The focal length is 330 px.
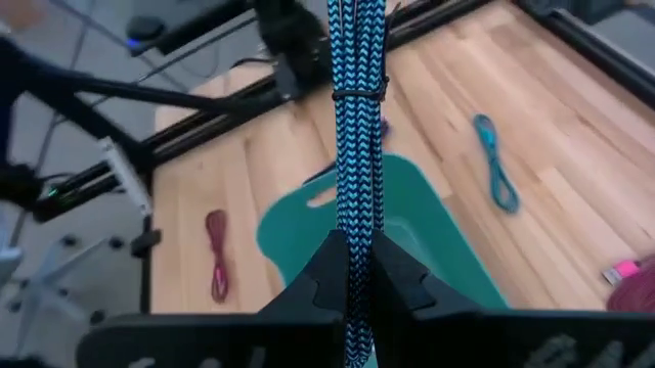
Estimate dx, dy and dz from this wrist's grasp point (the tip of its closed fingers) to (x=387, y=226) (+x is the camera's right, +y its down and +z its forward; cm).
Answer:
(7.1, 3.4, 32.4)

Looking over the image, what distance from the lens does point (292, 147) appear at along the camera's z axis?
565 mm

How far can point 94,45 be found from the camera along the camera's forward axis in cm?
326.0

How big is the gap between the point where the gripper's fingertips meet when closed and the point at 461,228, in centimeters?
33.5

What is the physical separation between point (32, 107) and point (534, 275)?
4.221 metres

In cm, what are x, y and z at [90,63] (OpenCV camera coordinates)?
(-218.3, -113.9, 307.4)

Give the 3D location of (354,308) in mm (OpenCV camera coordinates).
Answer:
(8, 34, 93)

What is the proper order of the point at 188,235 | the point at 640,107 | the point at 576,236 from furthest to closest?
the point at 188,235, the point at 640,107, the point at 576,236

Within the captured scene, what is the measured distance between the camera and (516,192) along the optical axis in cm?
40.2

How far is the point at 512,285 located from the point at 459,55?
1.219 ft

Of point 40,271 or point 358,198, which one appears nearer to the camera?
point 358,198

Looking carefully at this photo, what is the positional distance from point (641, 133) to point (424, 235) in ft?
0.916

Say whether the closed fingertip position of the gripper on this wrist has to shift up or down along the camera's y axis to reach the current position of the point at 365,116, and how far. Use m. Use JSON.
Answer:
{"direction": "up", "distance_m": 0.039}

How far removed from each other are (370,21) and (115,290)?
1.912 metres

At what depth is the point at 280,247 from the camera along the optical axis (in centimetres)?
38.1

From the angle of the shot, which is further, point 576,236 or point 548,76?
point 548,76

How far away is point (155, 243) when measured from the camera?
56.0 cm

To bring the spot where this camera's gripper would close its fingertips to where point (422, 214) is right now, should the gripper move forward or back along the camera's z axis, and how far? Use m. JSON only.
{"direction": "forward", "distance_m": 0.284}

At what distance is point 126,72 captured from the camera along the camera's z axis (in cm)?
274.3

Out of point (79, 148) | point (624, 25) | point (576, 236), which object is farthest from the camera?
point (79, 148)

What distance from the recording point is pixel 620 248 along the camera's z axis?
1.114 feet

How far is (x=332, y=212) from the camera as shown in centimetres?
41.8

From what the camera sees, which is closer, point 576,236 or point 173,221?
point 576,236

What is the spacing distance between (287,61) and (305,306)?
1.898ft

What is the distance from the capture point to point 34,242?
200.7 centimetres

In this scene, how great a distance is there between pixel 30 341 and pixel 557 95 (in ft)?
7.509

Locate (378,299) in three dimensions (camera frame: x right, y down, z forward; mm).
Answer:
(13, 28, 84)
